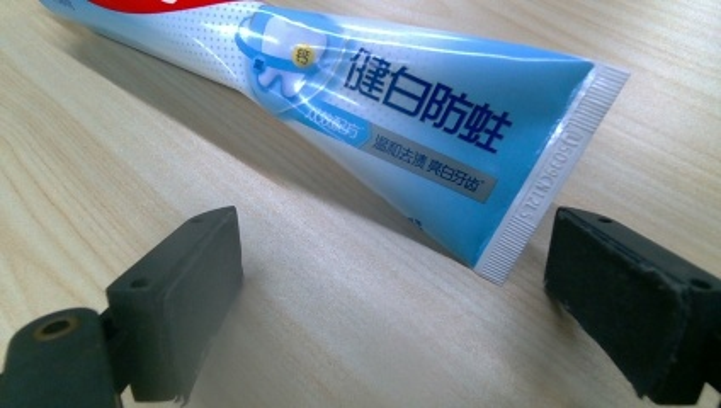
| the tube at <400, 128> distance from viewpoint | 9.3 cm |
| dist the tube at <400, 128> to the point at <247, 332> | 6.4 cm |
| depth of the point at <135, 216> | 10.8 cm |
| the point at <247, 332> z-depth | 9.3 cm |
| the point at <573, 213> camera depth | 8.5 cm |
